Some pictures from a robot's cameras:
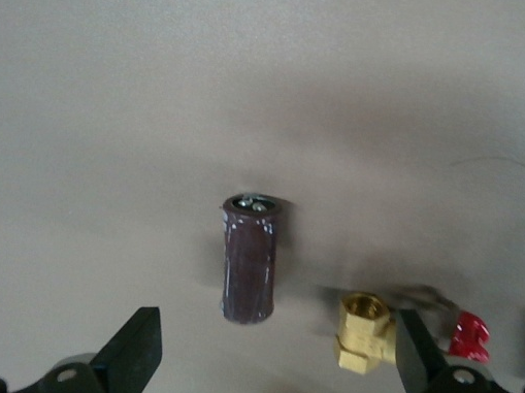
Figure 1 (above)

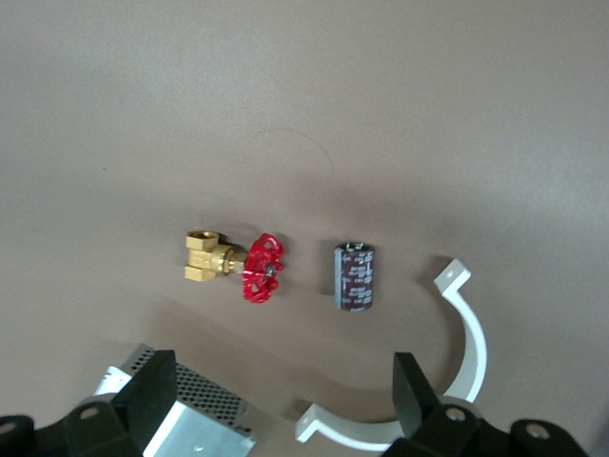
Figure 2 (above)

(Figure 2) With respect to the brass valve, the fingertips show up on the right side of the frame.
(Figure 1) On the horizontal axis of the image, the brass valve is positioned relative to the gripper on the right.
